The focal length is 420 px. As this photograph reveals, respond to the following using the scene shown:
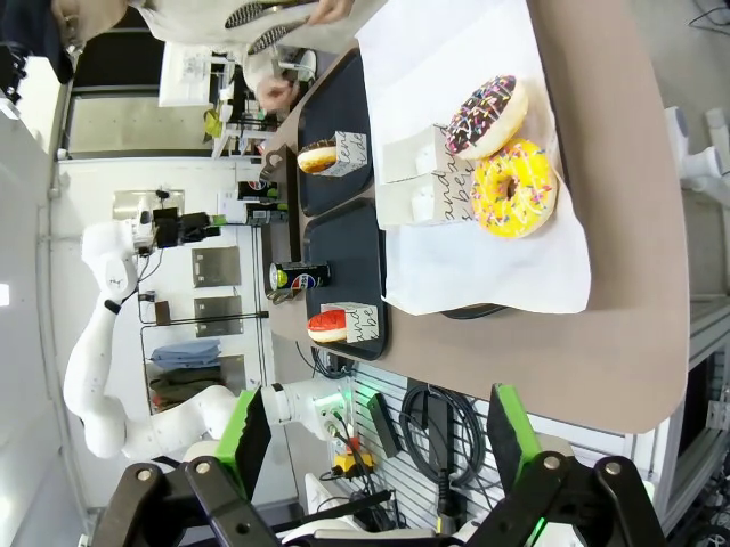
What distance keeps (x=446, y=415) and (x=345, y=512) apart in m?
0.26

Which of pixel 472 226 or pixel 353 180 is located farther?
pixel 353 180

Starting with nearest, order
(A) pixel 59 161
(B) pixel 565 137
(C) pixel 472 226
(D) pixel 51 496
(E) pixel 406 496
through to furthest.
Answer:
(B) pixel 565 137 < (C) pixel 472 226 < (E) pixel 406 496 < (D) pixel 51 496 < (A) pixel 59 161

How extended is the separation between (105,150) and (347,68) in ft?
13.80

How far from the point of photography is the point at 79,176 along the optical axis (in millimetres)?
3507

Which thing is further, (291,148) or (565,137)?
(291,148)

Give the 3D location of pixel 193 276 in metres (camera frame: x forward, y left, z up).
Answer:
(3.828, 1.608, 0.098)

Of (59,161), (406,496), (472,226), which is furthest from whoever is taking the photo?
(59,161)

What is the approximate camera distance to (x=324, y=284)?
29.12 inches

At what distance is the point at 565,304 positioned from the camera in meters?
0.29

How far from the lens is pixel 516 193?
0.32 metres

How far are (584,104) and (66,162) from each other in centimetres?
466.4

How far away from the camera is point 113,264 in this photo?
760 mm

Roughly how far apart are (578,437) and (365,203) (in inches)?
16.38

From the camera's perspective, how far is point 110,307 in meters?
0.76

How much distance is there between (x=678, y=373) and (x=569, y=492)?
0.24 m

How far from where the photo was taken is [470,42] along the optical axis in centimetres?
35.2

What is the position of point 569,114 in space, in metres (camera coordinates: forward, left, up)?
(0.297, -0.176, 0.144)

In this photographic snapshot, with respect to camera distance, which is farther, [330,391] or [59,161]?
[59,161]

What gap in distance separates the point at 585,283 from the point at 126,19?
5.46 meters

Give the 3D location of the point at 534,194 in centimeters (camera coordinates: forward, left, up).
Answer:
(30.3, -13.8, 7.3)

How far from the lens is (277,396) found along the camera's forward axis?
98.1 centimetres

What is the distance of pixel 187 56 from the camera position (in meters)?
2.24
